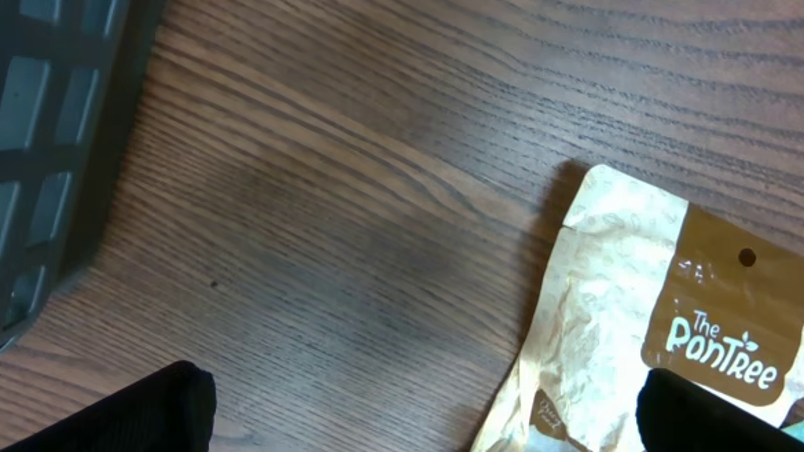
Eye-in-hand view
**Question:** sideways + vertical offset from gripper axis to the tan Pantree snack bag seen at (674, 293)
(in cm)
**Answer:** right by 9.9 and down by 2.6

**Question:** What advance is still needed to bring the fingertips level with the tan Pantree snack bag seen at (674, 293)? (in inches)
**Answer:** 2.9

